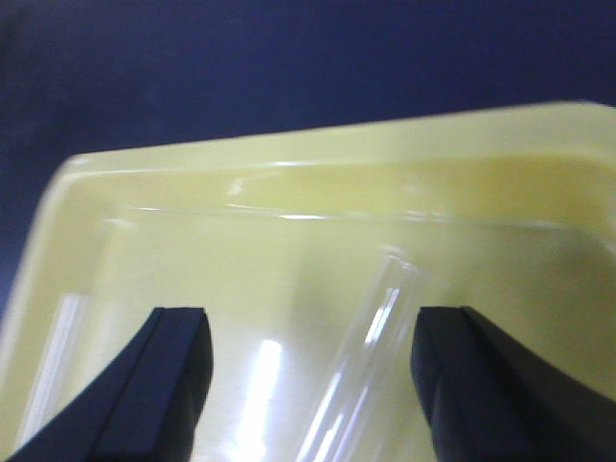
The distance between the lens and the surface at (428, 128) is fourteen centimetres.
The surface at (98, 221) has a depth from the camera of thirty centimetres.
Relative to the camera, the surface at (410, 322) is deeper than the surface at (30, 443) by ten centimetres.
In this image, the surface at (295, 244) is behind the surface at (538, 333) by roughly seven centimetres.
The surface at (13, 317) sits twenty-eight centimetres from the camera.
